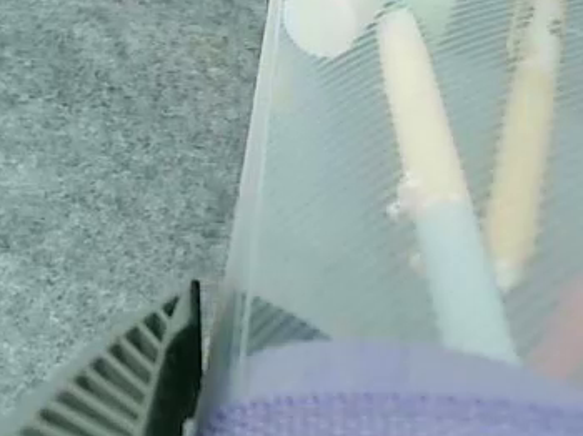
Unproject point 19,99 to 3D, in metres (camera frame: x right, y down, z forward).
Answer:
(-0.089, -0.039, 0.241)

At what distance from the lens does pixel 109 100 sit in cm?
24.3

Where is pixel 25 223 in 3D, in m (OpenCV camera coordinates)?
(-0.087, 0.002, 0.245)

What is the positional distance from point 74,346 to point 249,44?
116mm

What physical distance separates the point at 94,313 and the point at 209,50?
0.312ft

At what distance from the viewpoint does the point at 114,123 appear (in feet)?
0.801

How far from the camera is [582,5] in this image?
0.197 meters

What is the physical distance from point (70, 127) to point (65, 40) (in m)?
0.028

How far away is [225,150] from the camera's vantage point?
24.8cm

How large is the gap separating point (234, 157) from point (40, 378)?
9.7 cm

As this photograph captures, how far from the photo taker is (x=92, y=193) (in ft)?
0.807

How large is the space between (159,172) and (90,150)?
0.023m

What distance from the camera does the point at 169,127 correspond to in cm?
24.6

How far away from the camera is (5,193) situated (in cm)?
24.3

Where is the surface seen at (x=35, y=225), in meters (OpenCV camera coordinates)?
(-0.084, 0.002, 0.245)

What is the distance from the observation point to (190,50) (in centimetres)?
24.3

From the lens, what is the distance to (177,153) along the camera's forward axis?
0.809ft
